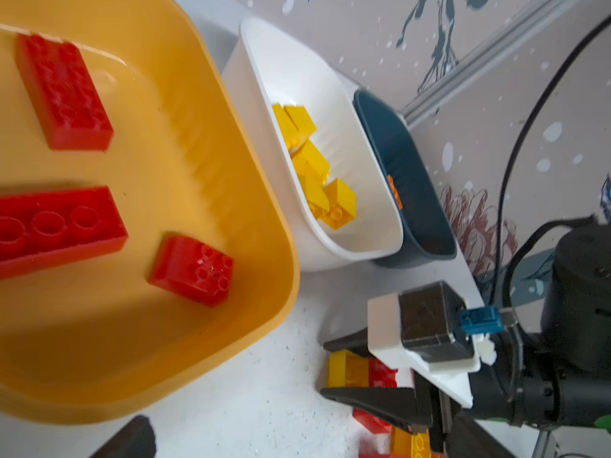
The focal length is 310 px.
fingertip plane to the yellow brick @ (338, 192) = 26.6 cm.
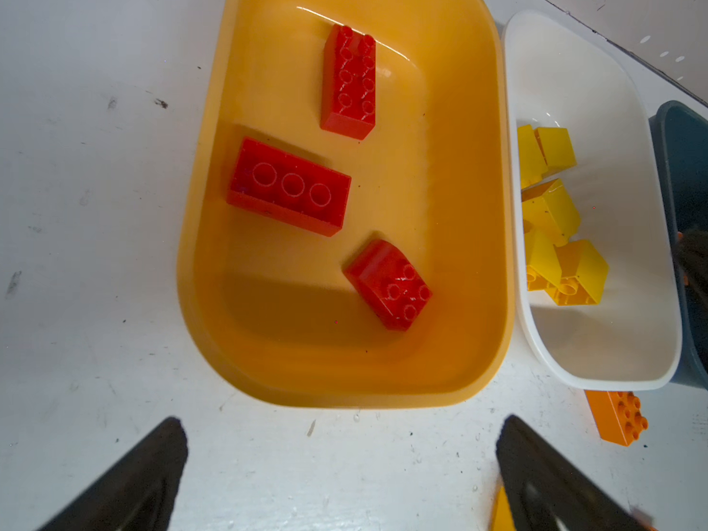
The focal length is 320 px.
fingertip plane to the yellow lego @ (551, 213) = 17.0 cm.
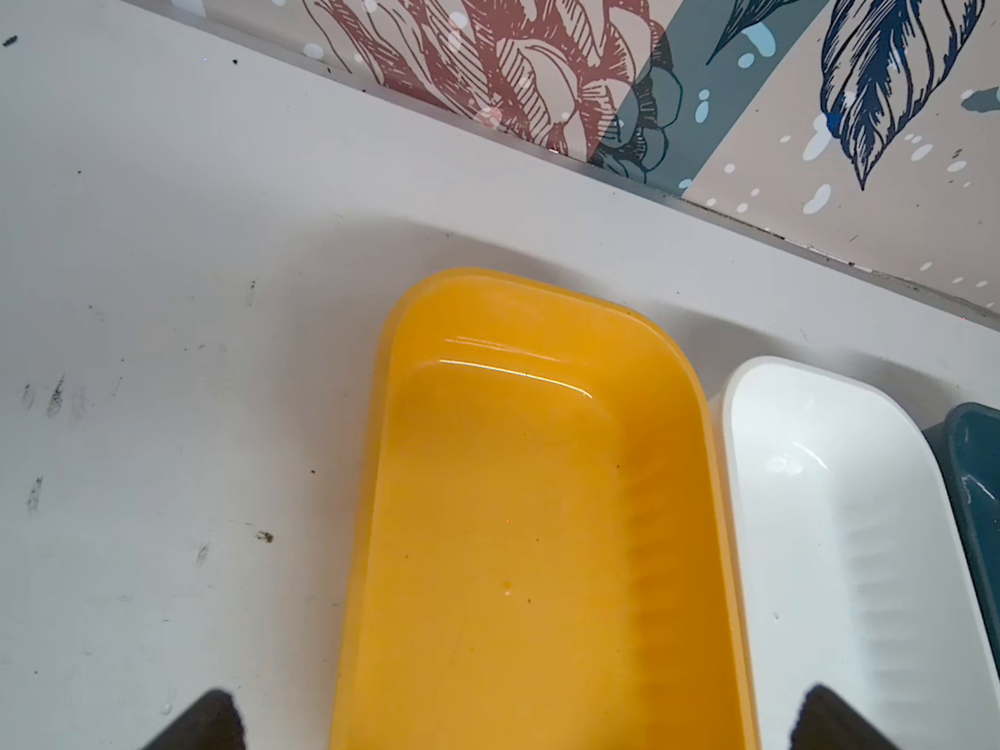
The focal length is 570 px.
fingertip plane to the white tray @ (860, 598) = 19.8 cm.
